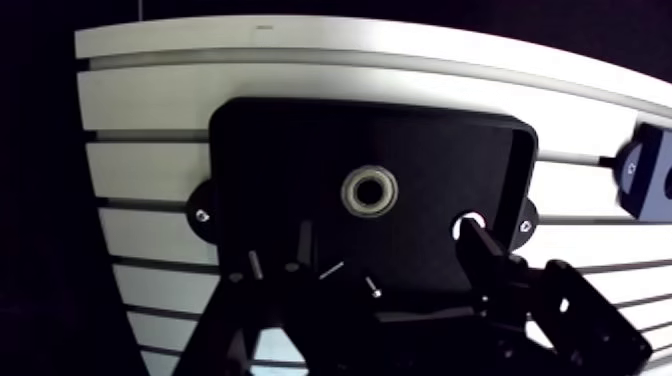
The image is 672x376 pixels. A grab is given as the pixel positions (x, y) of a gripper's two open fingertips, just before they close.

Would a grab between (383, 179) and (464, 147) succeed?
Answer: No

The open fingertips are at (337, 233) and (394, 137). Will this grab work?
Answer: Yes

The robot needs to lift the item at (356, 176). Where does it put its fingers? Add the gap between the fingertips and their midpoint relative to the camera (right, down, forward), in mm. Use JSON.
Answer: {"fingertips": [[326, 204], [410, 173]], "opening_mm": 55, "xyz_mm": [29, -2, 234]}

